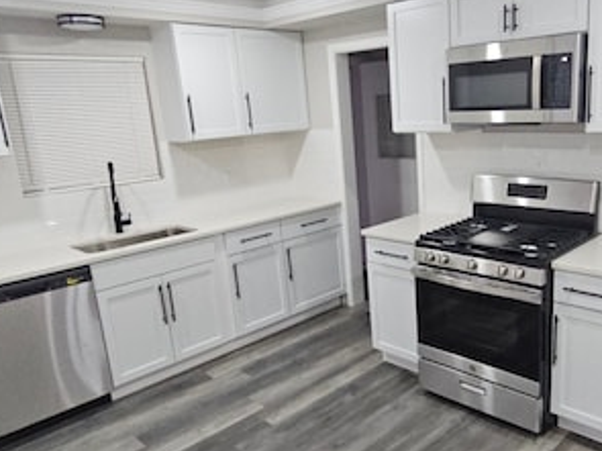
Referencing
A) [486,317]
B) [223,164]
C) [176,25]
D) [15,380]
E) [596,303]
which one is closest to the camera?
[596,303]

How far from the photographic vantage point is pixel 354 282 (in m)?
4.57

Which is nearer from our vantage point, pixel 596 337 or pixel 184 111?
pixel 596 337

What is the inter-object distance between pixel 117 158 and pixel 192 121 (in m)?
0.57

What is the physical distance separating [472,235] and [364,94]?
7.20 ft

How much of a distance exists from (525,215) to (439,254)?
25.9 inches

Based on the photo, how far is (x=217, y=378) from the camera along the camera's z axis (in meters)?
3.62

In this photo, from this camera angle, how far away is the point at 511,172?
3127 millimetres

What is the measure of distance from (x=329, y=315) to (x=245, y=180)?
1306 millimetres

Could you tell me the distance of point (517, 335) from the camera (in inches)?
98.8

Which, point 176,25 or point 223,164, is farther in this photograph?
point 223,164

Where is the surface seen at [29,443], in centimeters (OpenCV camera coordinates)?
(-141, 118, 318)

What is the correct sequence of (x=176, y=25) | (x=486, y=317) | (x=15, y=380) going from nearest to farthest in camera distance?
(x=486, y=317), (x=15, y=380), (x=176, y=25)

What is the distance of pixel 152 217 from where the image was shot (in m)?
4.12

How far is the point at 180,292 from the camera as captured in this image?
12.0 feet

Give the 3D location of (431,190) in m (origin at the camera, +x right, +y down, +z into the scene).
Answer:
(0.94, -0.24, 3.64)

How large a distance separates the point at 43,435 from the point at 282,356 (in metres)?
1.41

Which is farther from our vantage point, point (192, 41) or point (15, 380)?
point (192, 41)

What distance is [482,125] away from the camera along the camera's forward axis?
2.81 metres

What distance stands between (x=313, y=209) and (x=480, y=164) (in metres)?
1.39

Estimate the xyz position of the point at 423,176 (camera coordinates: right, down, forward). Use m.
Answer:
(0.89, -0.34, 3.68)

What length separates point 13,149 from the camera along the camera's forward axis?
361 cm

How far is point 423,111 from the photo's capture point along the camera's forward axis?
10.5ft
